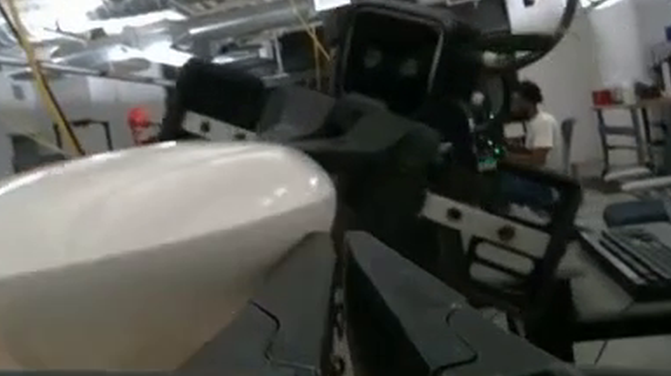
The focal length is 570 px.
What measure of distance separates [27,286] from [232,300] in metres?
0.038

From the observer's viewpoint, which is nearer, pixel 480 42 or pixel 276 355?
pixel 276 355

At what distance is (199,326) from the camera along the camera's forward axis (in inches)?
4.39

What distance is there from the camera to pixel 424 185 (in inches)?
9.75

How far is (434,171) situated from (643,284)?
0.840 meters

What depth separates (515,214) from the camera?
25.0 centimetres

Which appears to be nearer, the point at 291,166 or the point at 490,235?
the point at 291,166

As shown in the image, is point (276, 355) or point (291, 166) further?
point (291, 166)

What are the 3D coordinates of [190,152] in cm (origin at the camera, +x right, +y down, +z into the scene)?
(-3.0, -0.8, 11.7)

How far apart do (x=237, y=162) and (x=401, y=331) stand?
0.058 meters

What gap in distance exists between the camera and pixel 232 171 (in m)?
0.115

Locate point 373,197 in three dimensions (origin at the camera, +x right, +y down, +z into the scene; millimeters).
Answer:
(15, 4, 236)

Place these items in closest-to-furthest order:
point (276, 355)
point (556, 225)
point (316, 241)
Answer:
point (276, 355) < point (316, 241) < point (556, 225)

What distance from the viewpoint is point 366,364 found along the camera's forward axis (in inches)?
3.55

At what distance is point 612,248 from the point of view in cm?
113.6

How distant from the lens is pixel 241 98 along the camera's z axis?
28.1 centimetres

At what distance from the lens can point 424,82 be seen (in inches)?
10.73

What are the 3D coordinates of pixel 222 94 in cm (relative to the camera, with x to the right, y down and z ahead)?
(-5.7, -4.7, 28.1)

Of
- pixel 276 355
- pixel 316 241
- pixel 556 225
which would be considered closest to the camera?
pixel 276 355

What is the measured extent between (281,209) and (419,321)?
51mm

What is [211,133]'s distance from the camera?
0.933 ft

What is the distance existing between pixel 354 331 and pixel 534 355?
0.038 metres
